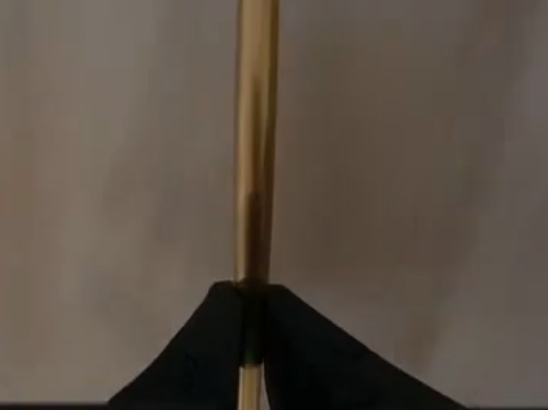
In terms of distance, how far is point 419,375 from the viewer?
0.13m

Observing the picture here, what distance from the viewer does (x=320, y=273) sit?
0.12 metres

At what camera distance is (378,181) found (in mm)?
116

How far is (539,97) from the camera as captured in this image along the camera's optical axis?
11.1 centimetres

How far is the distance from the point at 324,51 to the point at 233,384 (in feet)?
0.25

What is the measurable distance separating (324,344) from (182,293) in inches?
2.25

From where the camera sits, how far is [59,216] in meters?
0.12

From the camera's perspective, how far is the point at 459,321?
12.3 cm

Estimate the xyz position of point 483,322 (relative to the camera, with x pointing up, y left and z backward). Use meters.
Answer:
(-0.028, -0.049, -0.123)

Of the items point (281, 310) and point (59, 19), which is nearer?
point (281, 310)

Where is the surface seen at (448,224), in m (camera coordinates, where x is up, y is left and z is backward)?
(-0.004, -0.039, -0.118)

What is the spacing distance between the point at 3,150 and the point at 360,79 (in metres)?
0.09

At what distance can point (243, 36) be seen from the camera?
0.11 metres

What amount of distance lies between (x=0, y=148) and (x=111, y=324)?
5.3 centimetres

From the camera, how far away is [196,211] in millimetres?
120

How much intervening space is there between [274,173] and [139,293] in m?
0.05

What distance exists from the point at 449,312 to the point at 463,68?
55 mm

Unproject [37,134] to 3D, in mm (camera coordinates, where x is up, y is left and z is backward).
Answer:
(17, 58, -117)

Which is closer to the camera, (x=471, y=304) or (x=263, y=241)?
(x=263, y=241)

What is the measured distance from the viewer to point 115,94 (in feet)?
0.38

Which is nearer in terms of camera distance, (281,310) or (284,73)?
(281,310)
